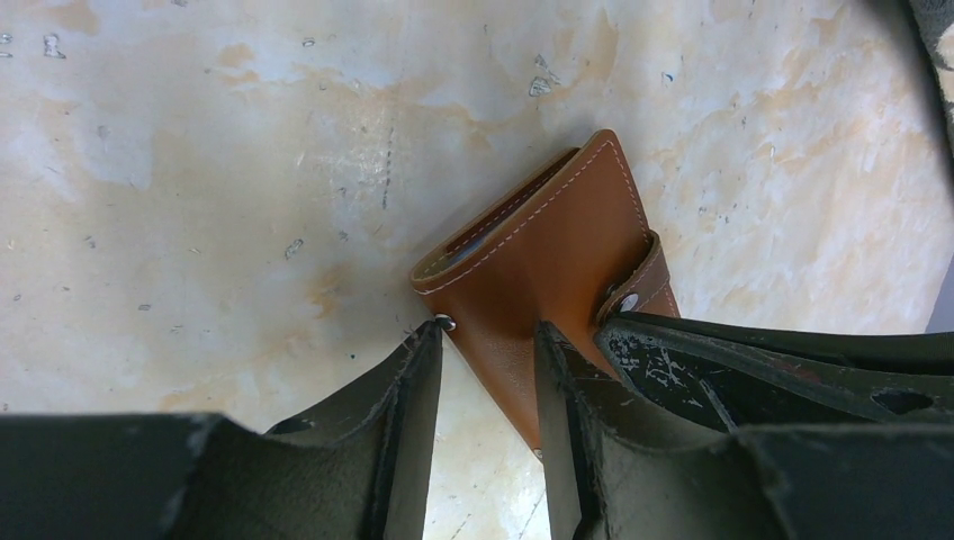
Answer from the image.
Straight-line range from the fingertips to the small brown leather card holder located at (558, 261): 3.2 centimeters.
